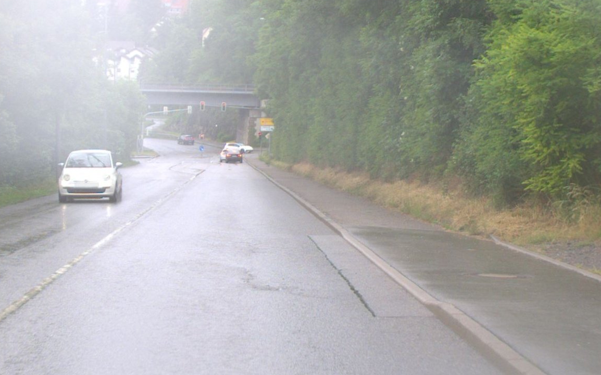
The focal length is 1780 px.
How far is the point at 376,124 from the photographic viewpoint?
6530 centimetres

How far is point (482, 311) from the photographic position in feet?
49.6

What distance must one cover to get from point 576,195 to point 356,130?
4838cm

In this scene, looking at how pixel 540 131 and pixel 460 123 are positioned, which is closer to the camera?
pixel 540 131

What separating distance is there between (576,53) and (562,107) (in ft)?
6.82

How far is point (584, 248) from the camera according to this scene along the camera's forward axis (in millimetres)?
25534

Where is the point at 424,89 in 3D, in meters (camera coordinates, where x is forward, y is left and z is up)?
(46.56, -3.21, 2.54)

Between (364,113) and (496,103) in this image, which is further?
(364,113)

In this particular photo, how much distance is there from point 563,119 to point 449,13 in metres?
12.1

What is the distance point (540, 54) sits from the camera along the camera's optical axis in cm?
2792

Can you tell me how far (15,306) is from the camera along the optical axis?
16.4 m

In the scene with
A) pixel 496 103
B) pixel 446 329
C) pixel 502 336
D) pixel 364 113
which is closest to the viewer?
pixel 502 336

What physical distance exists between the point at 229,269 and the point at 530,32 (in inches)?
457

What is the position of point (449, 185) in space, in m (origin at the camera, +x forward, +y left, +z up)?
(42.33, -3.51, 0.04)

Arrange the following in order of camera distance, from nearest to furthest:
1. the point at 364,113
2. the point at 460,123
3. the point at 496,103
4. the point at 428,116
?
the point at 496,103, the point at 460,123, the point at 428,116, the point at 364,113

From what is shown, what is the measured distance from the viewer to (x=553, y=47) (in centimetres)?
2735

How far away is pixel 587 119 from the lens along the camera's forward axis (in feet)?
94.1

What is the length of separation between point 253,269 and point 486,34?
16122 mm

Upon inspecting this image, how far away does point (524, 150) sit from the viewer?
32.8 metres

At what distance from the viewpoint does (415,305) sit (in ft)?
55.1

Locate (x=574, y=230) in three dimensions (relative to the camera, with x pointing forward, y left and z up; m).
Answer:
(27.60, -4.20, -0.66)

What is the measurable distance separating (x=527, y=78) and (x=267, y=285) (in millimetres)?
11550

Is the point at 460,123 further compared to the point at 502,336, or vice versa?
the point at 460,123
